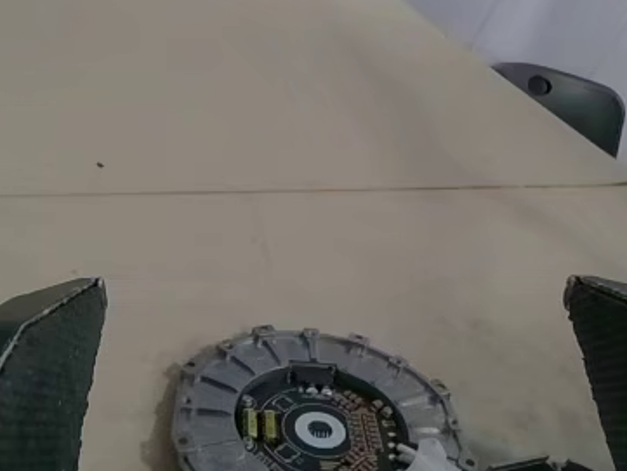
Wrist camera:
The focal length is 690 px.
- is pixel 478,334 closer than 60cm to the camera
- yes
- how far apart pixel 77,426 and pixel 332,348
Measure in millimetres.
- approx. 150mm
